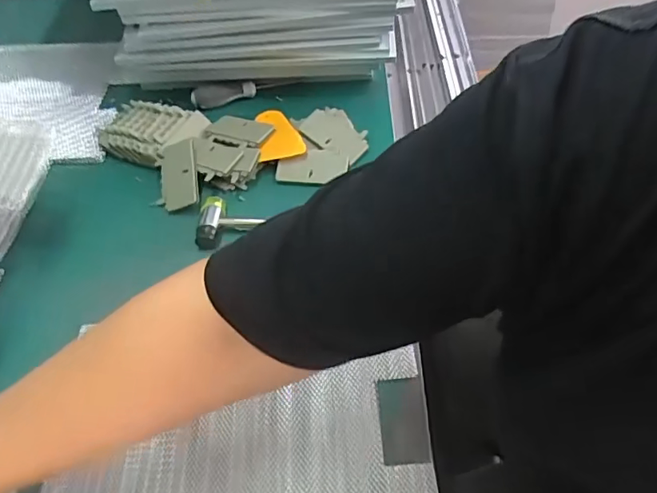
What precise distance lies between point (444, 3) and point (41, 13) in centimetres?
76.9

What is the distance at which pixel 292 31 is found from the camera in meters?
0.651

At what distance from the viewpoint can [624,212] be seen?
204 mm

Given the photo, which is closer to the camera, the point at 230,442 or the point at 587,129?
the point at 587,129

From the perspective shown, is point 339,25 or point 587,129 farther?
point 339,25

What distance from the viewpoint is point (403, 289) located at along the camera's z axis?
25.4 centimetres

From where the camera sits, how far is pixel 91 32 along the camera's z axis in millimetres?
868

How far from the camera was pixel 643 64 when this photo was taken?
7.94 inches

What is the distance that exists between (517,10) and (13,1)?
54.24 inches

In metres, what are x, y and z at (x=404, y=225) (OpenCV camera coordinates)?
(0.037, -0.010, 0.255)

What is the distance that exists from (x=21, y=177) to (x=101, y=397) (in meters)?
0.310

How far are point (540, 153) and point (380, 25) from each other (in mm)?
494

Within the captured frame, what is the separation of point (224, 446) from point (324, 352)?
0.637ft

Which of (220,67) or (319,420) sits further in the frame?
(220,67)

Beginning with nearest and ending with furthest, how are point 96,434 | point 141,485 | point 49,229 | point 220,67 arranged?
1. point 96,434
2. point 141,485
3. point 49,229
4. point 220,67

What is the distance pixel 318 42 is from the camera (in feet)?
2.172

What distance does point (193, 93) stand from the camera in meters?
0.717

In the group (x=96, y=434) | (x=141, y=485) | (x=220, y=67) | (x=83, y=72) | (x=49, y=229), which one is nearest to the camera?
(x=96, y=434)

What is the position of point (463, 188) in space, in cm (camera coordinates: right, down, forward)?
(6.2, -2.7, 24.0)

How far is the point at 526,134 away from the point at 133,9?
1.829ft

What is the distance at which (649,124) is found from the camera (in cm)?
19.7

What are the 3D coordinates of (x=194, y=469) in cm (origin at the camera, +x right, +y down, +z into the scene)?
(-11.1, 18.4, 43.0)

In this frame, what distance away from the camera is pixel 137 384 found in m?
0.309
